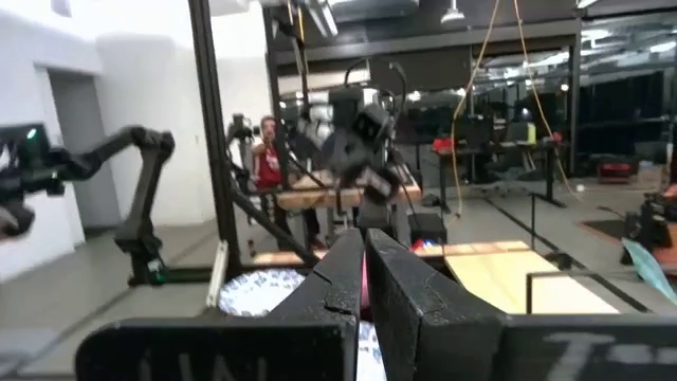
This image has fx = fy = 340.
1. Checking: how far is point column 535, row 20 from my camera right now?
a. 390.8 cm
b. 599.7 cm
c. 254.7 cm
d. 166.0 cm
a
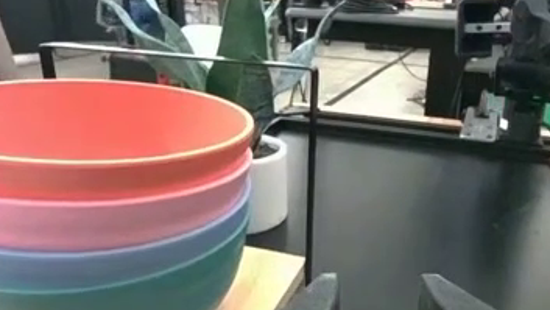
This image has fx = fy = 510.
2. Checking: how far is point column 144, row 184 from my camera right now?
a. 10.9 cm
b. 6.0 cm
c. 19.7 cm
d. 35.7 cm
c
